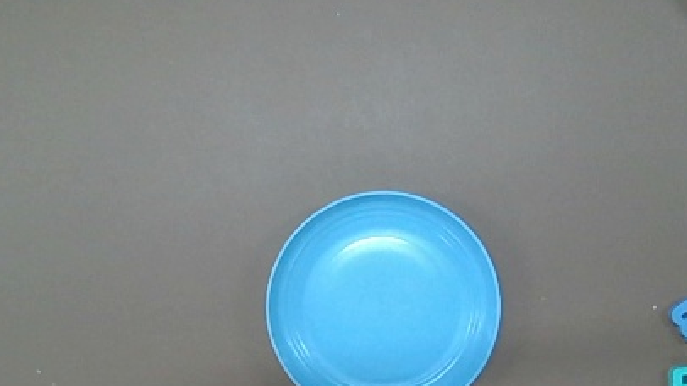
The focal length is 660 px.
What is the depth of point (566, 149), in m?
0.559
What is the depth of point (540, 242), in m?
0.568
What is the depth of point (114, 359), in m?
0.595
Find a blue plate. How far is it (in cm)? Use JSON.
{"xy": [383, 286], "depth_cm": 57.0}
